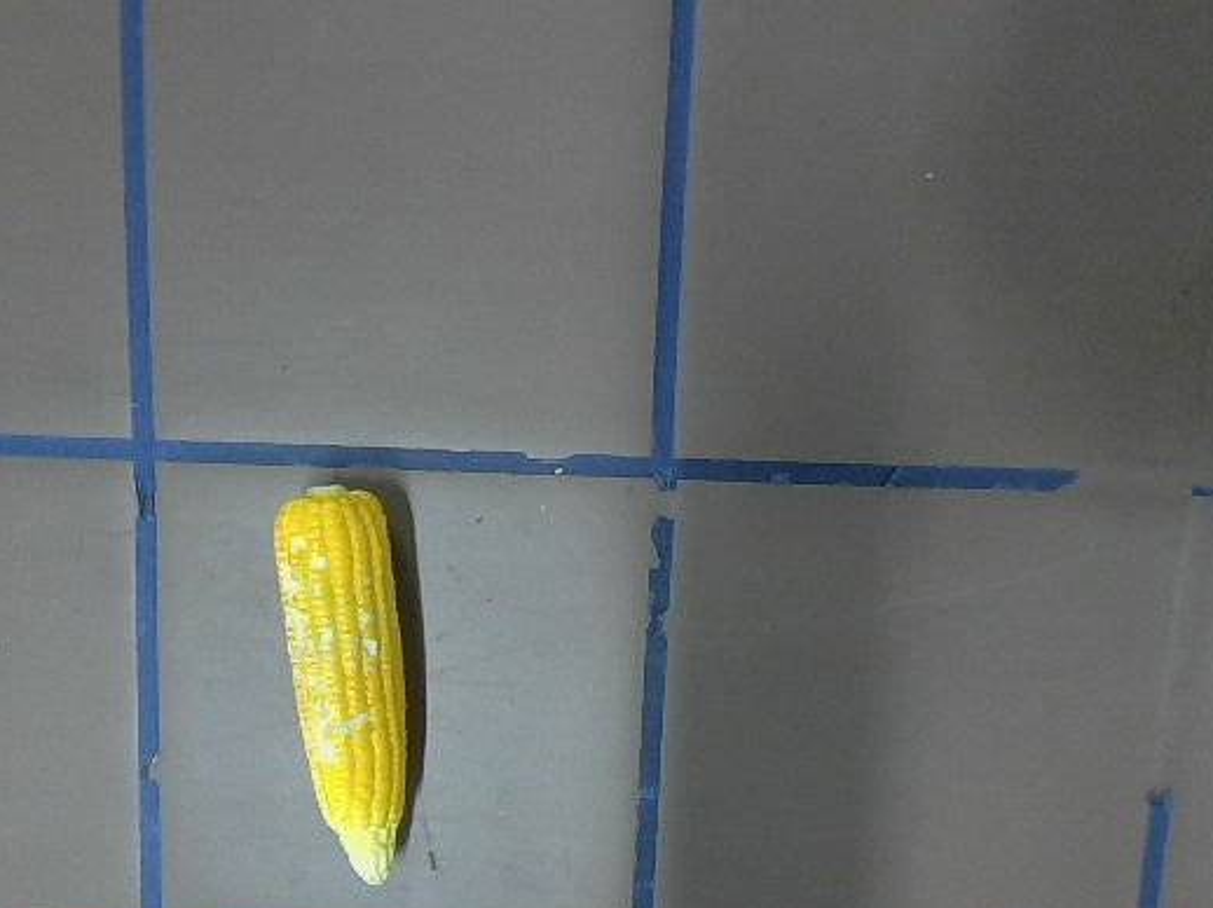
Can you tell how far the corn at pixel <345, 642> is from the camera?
Approximately 18.0 in.
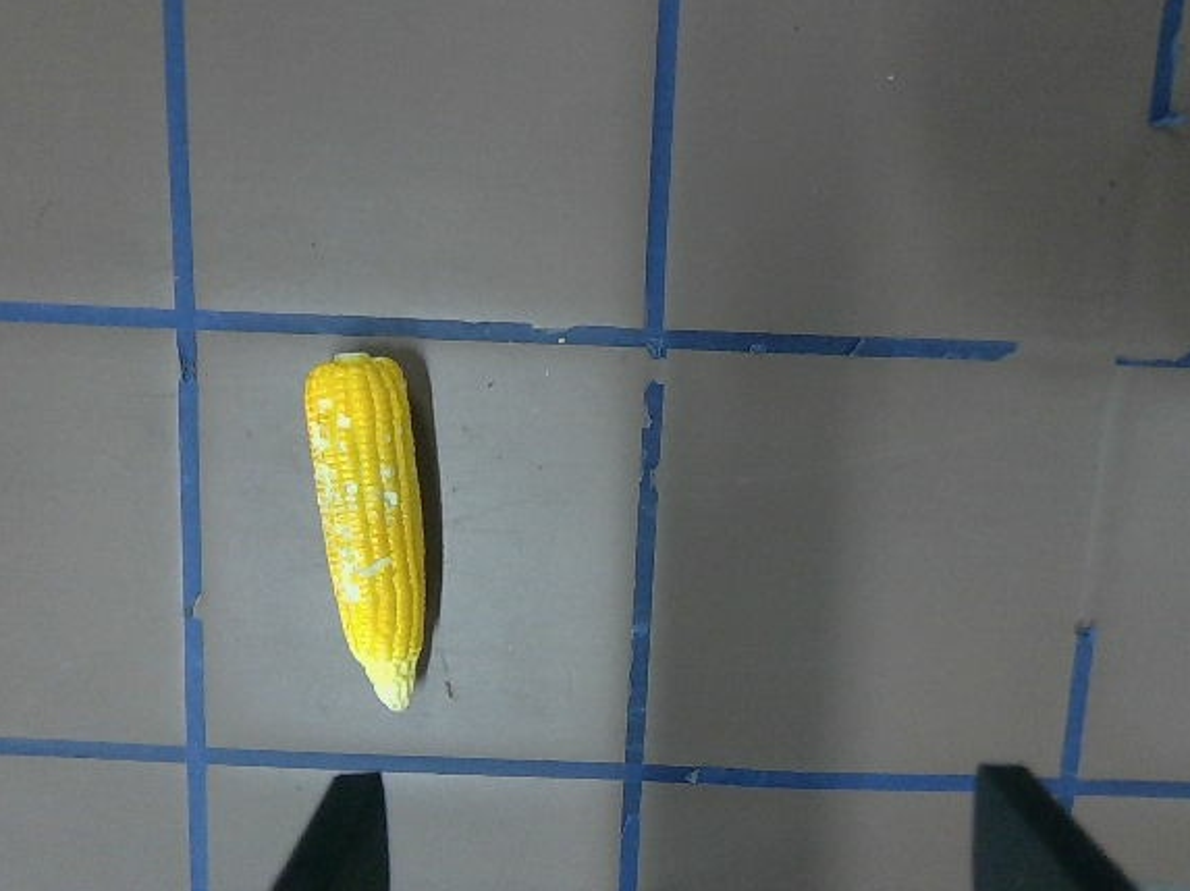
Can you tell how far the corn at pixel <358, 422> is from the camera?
Approximately 17.6 in.
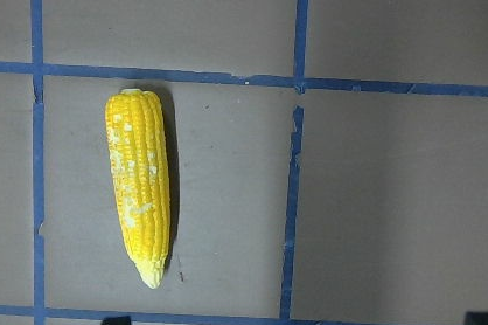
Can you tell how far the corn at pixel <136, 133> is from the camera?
Approximately 17.8 in.
